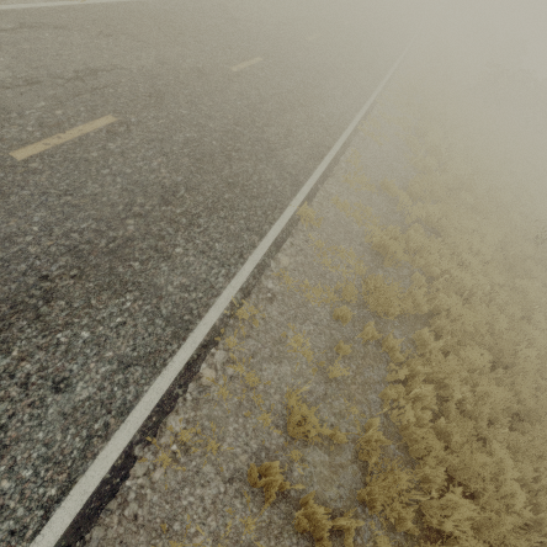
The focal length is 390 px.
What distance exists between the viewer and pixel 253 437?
15.9 feet

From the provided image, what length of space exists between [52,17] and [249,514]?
1076 centimetres

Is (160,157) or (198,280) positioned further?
(160,157)

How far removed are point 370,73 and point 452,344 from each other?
1526cm

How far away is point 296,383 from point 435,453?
7.38 ft

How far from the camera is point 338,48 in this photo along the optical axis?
18.7 metres

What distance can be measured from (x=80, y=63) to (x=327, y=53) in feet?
38.9

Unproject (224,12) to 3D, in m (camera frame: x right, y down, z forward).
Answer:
(-1.70, -9.23, 14.90)

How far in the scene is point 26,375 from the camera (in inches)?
161

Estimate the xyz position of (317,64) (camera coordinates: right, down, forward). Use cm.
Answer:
(170, -789, 1563)

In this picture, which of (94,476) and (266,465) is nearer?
(94,476)

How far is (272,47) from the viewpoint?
1455 cm

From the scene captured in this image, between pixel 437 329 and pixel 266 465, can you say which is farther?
pixel 437 329

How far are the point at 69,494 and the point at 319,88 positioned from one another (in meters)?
13.9

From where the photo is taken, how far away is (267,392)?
540 centimetres

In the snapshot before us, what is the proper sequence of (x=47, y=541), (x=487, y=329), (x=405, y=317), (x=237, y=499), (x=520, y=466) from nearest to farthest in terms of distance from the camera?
(x=47, y=541), (x=237, y=499), (x=520, y=466), (x=405, y=317), (x=487, y=329)

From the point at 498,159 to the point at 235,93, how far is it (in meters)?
13.3

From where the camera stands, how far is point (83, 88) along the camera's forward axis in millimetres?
7884

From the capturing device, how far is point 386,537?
461 cm

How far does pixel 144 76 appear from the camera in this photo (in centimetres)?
919

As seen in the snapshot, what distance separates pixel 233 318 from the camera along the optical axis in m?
5.97

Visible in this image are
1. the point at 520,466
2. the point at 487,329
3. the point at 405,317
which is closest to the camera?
the point at 520,466

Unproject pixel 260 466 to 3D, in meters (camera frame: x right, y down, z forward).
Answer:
(-0.15, 2.32, 4.56)
